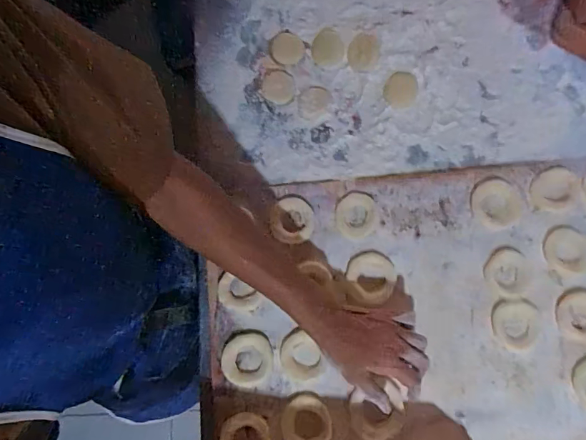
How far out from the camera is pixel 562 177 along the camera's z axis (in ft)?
1.848

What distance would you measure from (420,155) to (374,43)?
0.573 feet

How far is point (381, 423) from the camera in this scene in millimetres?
503

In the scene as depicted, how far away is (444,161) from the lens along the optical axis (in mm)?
594

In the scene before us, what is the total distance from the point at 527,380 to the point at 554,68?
0.443m

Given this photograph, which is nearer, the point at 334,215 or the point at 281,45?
the point at 334,215

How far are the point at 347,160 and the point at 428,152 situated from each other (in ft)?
0.382

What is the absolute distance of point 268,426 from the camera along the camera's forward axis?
508mm

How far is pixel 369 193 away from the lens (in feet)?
1.892

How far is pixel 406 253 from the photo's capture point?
553 millimetres

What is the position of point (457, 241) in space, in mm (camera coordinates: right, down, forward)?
(220, 28, 556)

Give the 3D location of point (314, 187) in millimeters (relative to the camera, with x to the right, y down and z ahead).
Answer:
(29, -45, 581)

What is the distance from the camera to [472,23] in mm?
629

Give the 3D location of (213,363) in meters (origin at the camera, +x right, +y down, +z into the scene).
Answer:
(-0.099, 0.179, 0.518)

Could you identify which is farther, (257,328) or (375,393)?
(257,328)

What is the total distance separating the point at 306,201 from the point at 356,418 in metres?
0.281

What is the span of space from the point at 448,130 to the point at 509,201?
0.130m

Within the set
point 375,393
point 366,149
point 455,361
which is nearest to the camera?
point 375,393

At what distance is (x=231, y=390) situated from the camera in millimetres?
513

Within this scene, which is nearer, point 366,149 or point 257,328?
point 257,328

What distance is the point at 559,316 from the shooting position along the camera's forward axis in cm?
53.8

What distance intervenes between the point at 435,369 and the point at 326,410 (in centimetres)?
14.8

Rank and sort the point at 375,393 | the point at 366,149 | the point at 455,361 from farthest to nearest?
the point at 366,149, the point at 455,361, the point at 375,393
